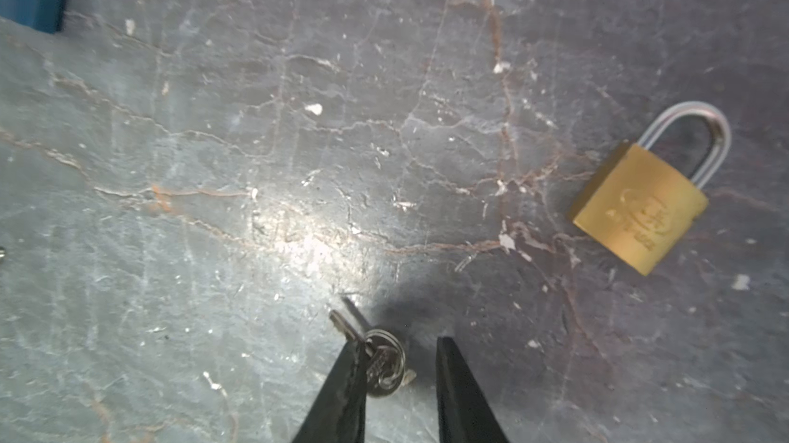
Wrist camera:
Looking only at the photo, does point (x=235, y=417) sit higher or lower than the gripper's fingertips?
lower
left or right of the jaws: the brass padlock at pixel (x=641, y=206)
right
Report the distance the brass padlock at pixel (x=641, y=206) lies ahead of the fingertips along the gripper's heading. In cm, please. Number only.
0.7
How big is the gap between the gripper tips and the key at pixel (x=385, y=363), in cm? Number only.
1.5
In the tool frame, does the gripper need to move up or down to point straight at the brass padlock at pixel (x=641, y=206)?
up
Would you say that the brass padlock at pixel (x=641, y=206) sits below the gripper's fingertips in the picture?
no
